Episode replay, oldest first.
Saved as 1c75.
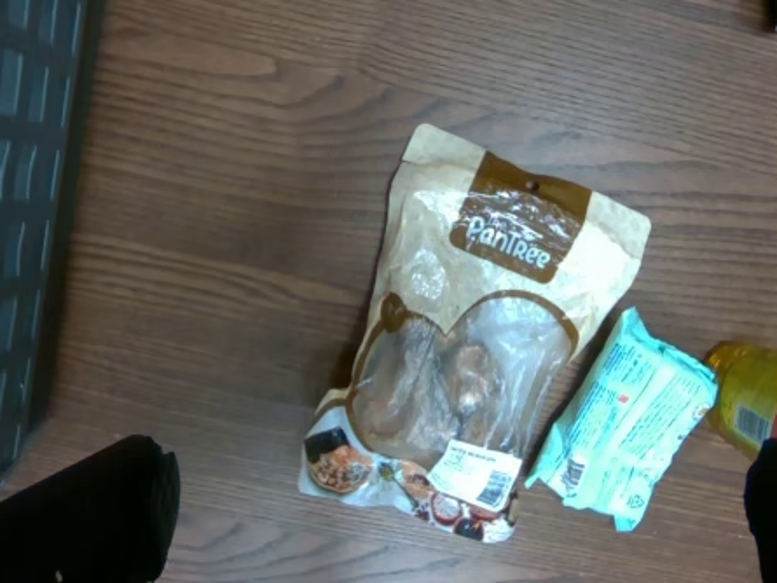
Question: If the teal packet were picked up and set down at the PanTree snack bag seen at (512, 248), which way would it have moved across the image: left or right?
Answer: left

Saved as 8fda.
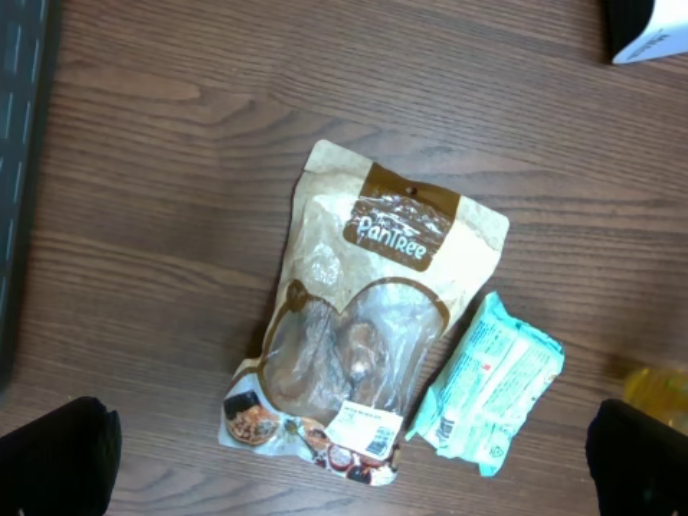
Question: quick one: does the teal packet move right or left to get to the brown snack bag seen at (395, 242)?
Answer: left

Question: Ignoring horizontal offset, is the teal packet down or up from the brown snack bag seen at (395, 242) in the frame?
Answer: down

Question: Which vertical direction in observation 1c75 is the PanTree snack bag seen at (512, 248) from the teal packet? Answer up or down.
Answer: up

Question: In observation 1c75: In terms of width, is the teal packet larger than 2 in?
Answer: yep

